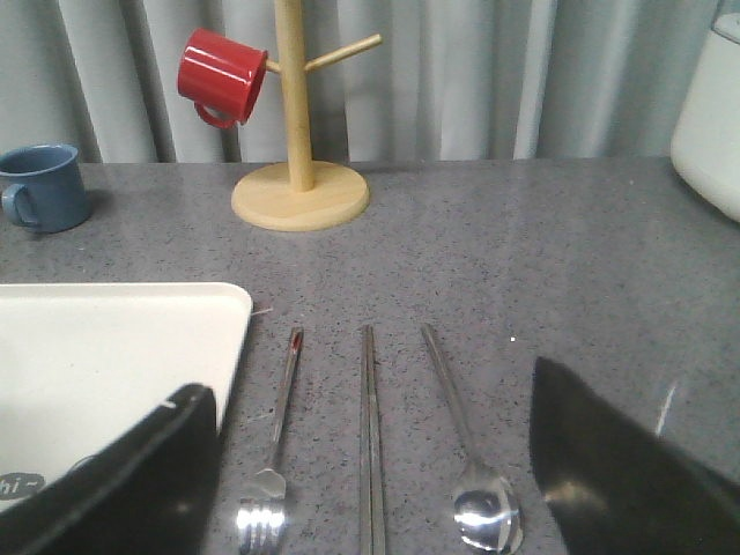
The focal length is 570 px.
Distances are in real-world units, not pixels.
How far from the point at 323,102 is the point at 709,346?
48.4 centimetres

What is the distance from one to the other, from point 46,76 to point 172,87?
149mm

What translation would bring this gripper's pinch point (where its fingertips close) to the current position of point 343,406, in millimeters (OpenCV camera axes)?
(-18, 62, 260)

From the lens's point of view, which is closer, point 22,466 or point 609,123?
point 22,466

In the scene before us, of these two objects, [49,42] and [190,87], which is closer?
[190,87]

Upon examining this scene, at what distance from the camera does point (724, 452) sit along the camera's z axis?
34.4 centimetres

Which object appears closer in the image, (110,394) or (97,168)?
(110,394)

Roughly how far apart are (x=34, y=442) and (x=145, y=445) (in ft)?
1.069

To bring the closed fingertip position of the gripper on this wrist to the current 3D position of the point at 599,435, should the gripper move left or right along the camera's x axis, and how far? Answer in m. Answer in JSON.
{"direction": "right", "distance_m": 0.032}

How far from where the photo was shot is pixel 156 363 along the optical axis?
409mm

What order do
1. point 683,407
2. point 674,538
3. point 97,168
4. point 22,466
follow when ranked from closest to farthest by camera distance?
point 674,538 < point 22,466 < point 683,407 < point 97,168

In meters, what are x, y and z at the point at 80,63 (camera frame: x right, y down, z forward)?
(-0.322, -0.226, 0.646)

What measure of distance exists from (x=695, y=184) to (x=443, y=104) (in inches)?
11.02

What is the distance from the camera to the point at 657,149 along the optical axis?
27.95 inches

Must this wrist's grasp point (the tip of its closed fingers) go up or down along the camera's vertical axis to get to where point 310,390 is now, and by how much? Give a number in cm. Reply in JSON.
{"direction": "down", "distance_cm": 5.4}

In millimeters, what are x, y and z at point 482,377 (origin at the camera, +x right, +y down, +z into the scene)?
(81, 79, 397)

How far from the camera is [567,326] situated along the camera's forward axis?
0.440 meters

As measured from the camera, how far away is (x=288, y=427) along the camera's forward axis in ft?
1.189

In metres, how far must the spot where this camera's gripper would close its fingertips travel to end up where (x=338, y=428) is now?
0.255

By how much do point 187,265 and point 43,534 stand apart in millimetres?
467

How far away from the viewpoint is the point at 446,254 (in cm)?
52.7

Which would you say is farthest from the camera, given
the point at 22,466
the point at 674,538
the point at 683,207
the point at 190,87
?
the point at 683,207

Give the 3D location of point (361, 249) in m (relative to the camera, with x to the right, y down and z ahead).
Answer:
(-0.005, -0.014, 0.536)

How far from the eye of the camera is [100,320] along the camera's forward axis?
0.448 metres

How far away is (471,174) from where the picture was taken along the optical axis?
670 millimetres

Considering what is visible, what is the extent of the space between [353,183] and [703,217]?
35.9 centimetres

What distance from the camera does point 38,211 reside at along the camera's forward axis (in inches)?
21.71
